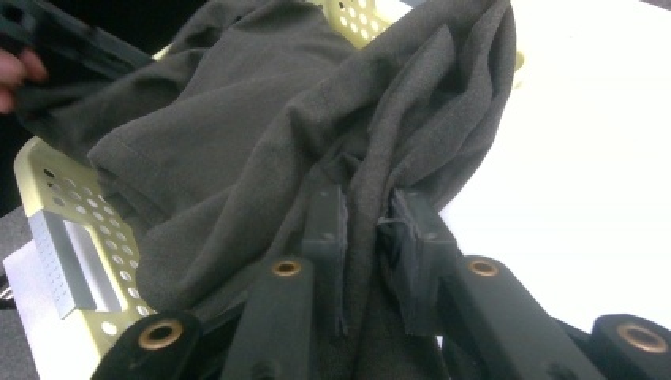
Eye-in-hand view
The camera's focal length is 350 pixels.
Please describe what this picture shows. A black gripper holds a piece of dark grey fabric over a pale yellow perforated basket, while part of a person's hand is visible at the left edge.
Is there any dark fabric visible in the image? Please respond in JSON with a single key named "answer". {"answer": "yes"}
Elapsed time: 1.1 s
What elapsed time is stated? 1.1 s
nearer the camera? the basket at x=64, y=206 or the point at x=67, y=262 the point at x=67, y=262
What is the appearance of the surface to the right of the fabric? It is a plain, bright white surface.
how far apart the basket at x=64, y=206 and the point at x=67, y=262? 0.054 meters
